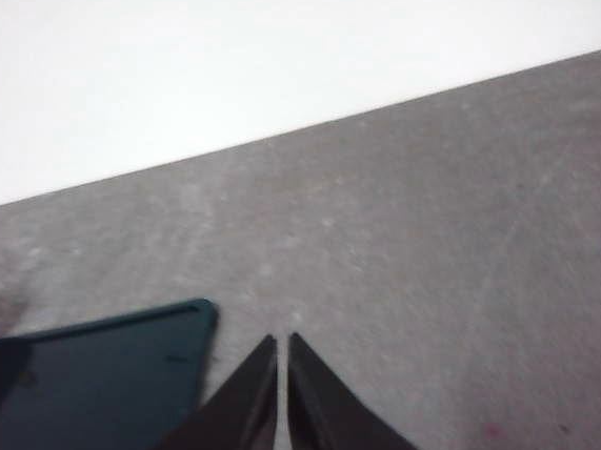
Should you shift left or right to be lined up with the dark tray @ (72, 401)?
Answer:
The dark tray @ (72, 401) lies to the gripper's left.
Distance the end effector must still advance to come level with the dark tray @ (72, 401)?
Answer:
The fingertips would come level with the dark tray @ (72, 401) after a forward move of 20.8 centimeters.
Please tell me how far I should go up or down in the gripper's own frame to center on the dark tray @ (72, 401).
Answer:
The up/down move of the end effector in its own frame that lines it up with the dark tray @ (72, 401) is 19.3 centimeters down.
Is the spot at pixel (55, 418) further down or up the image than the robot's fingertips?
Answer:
The spot at pixel (55, 418) is further down in the image.
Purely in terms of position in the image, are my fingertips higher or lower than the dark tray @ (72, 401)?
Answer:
In the image, the fingertips appear higher than the dark tray @ (72, 401).
